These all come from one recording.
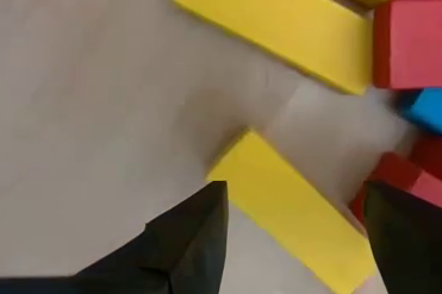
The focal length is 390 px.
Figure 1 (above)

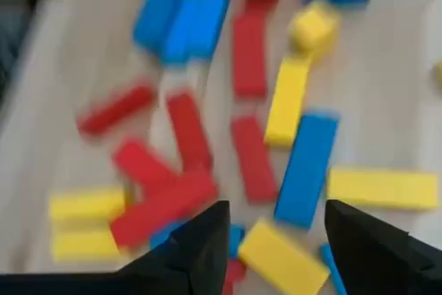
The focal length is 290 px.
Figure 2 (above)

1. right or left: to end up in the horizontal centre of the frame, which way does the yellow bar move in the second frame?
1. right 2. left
1
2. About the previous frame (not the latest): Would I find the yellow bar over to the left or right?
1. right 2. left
1
